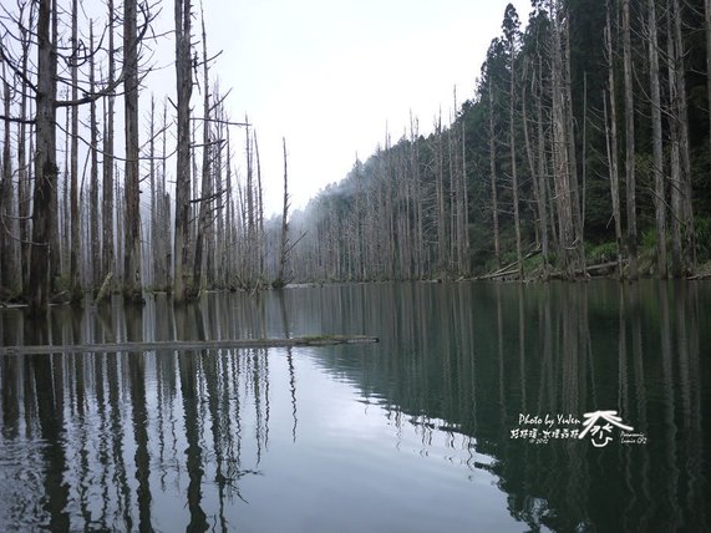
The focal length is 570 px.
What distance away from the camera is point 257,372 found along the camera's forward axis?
15.4ft

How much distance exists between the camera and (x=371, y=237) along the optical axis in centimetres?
5438

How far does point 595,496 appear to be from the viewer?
1916mm

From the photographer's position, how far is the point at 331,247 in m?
69.9

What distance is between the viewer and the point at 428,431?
284cm

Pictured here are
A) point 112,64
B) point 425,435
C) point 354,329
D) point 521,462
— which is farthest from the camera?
point 112,64

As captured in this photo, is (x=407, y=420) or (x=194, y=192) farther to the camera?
(x=194, y=192)

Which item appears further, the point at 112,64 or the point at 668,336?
the point at 112,64

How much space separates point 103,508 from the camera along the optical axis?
2.00m

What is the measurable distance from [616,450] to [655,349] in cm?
291

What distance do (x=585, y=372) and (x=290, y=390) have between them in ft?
6.88

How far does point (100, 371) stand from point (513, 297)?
11.1 m

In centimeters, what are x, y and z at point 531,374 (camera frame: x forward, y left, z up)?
(409, -128, -78)

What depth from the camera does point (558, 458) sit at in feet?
7.63

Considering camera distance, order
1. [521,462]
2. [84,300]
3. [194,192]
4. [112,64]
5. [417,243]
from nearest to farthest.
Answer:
[521,462]
[112,64]
[84,300]
[194,192]
[417,243]

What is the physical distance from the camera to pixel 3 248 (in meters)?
19.7

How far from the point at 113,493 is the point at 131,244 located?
1376 centimetres

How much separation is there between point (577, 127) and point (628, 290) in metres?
18.8

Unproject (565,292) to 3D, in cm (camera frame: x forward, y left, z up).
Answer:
(1439, -540, -66)

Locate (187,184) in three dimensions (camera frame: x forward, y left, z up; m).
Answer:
(14.48, 4.25, 2.07)

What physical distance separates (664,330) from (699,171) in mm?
17444

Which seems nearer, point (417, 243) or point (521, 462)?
point (521, 462)

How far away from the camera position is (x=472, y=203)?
42.8m
